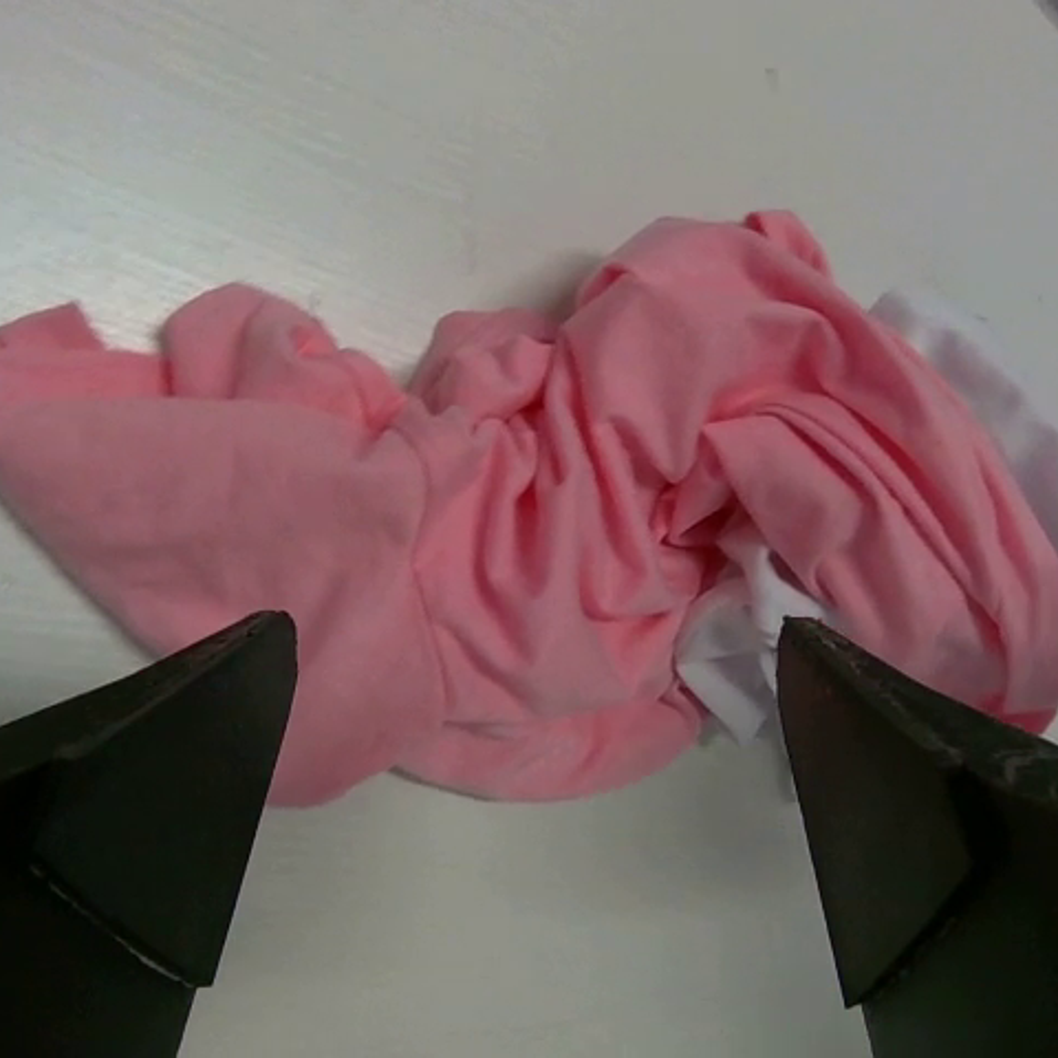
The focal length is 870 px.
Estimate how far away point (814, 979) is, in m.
0.444
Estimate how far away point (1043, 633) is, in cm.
32.1
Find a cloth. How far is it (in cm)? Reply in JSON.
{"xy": [488, 538], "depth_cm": 26.4}
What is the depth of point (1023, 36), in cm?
53.2
